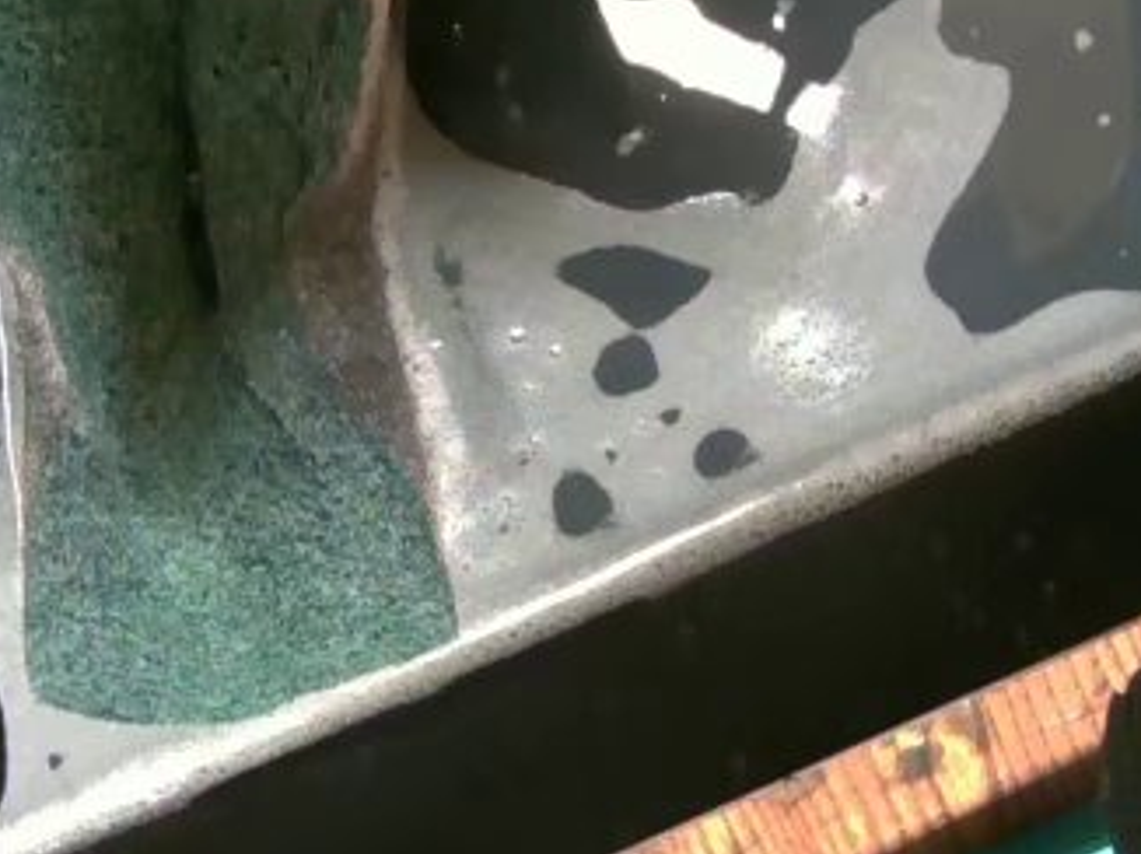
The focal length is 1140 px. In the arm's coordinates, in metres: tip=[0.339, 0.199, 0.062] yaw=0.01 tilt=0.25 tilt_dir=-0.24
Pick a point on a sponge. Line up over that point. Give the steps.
Sponge: at (96, 54)
Where the gripper would land: (429, 337)
Offset right in the picture ≈ -0.030 m
Offset up in the picture ≈ 0.048 m
Picture right, in the arm's axes = (cos(yaw), sin(yaw)) = (cos(0.01), sin(0.01)) = (1.000, 0.010)
Picture up, in the arm's axes = (-sin(yaw), cos(yaw)) = (-0.010, 1.000)
Move = offset right × picture right + offset up × picture up = -0.030 × (1.000, 0.010) + 0.048 × (-0.010, 1.000) = (-0.030, 0.048) m
Target = tip + move = (0.339, 0.199) + (-0.030, 0.048) = (0.309, 0.247) m
Distance to move = √((-0.030)² + 0.048²) = 0.057 m
Lined up to begin with (within 0.02 m)? 0.057 ≥ 0.02, so no
